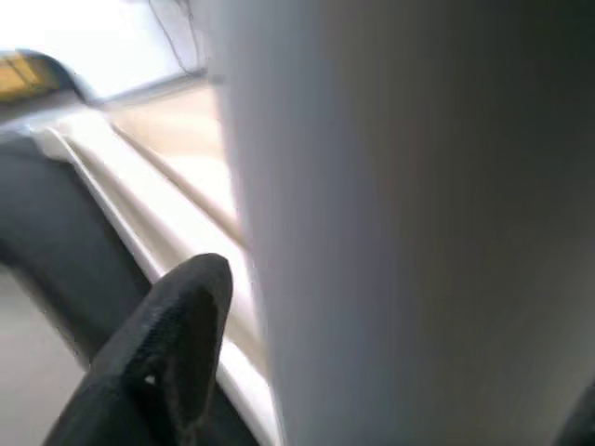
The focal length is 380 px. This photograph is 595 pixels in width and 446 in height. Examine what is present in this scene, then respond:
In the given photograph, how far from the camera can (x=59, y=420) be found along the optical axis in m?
0.060

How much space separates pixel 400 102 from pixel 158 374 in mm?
58

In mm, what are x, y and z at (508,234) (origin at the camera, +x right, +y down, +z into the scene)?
(24, 2, 42)

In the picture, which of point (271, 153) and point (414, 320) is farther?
point (414, 320)

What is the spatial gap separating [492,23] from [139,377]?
0.072 metres

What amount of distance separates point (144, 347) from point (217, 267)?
0.019 meters

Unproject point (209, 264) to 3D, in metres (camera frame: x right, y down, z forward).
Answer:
(-0.017, 0.008, 0.072)

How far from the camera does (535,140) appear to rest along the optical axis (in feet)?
0.122

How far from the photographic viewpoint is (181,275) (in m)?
0.073

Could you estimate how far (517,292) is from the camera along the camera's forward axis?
0.046 m

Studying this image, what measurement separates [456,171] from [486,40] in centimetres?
1.2

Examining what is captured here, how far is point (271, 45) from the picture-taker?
0.092 meters

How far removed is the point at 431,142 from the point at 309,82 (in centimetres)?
1.8

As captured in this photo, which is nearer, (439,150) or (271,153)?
(439,150)

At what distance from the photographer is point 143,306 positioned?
6.4 centimetres

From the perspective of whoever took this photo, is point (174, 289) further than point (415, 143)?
Yes

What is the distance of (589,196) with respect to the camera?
39 mm

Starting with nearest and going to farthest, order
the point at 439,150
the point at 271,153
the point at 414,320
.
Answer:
the point at 439,150 < the point at 271,153 < the point at 414,320

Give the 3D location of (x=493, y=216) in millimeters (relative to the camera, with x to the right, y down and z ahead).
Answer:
(22, 0, 42)

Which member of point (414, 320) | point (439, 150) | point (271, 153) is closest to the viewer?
point (439, 150)

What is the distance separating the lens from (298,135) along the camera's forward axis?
0.049m

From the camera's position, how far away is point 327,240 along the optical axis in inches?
2.00
